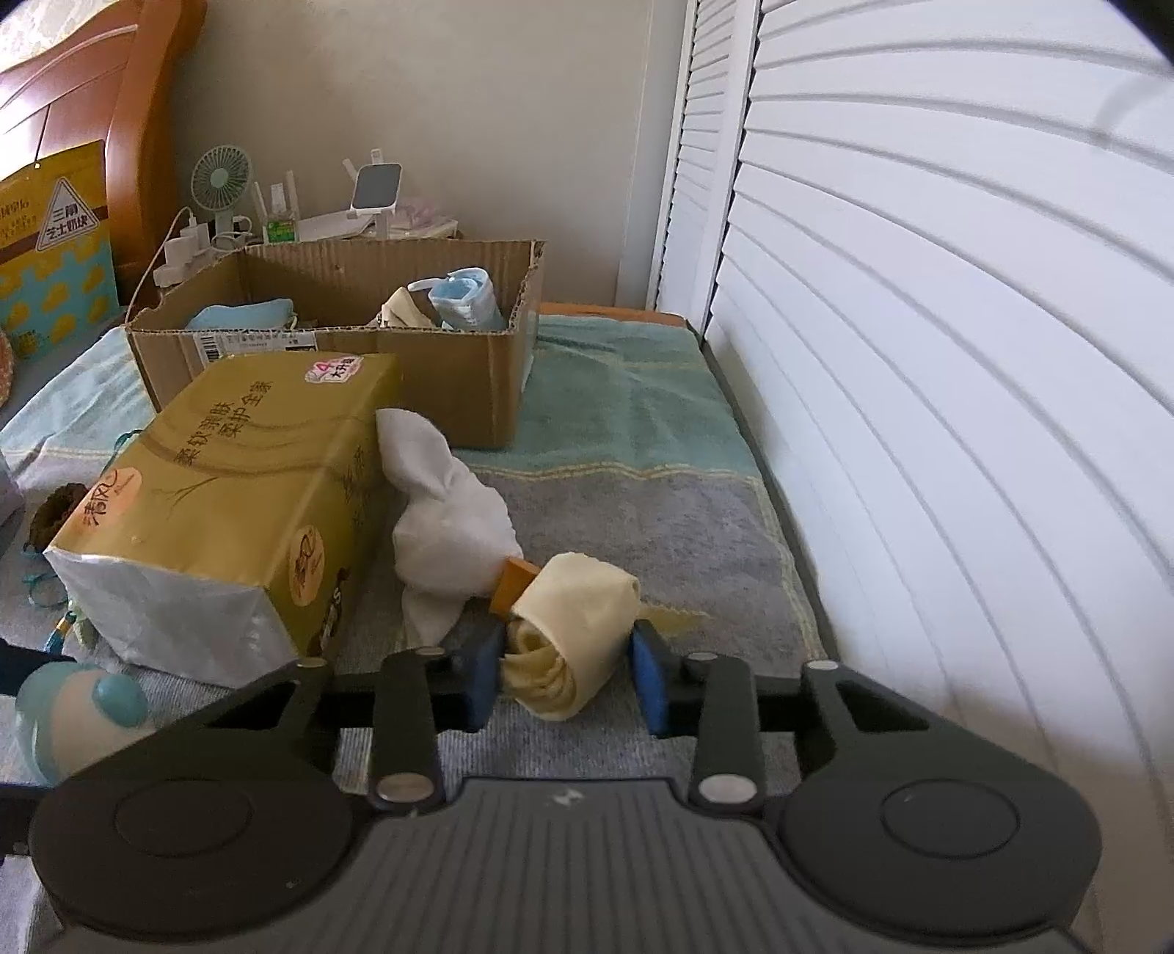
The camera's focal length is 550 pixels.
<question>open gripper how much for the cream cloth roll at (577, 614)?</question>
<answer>31 mm</answer>
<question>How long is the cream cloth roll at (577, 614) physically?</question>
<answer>44 mm</answer>
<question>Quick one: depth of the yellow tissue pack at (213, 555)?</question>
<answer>123 mm</answer>
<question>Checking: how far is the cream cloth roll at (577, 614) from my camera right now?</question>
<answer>136 mm</answer>
